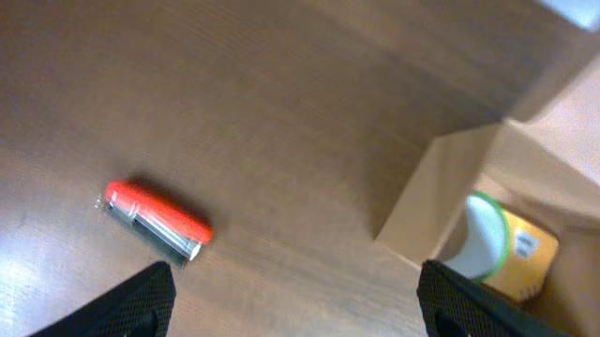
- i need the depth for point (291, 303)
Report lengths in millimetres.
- about 311 mm
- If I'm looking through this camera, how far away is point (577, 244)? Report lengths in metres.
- about 0.322 m
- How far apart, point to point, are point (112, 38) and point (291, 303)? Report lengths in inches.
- about 12.8 in
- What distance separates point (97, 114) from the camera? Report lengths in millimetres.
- about 298 mm
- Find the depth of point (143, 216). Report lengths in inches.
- about 11.1 in
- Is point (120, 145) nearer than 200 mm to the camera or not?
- no
